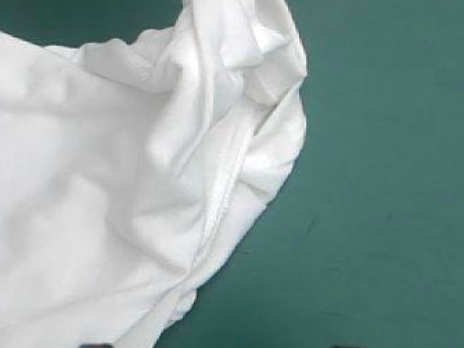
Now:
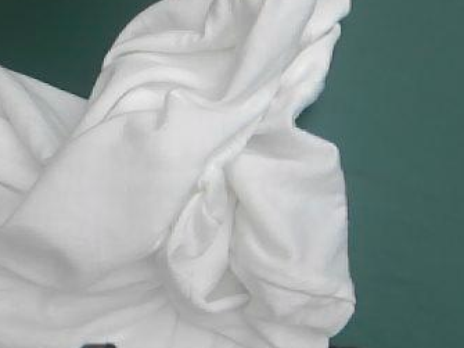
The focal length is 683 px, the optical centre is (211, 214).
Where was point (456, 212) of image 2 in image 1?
out of view
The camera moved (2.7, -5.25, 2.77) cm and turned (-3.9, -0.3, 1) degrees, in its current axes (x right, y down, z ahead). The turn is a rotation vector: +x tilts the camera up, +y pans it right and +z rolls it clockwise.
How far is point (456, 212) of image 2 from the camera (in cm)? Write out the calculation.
Same point in image 1: out of view, so can't triangulate
Depth ≈ 31.0 cm
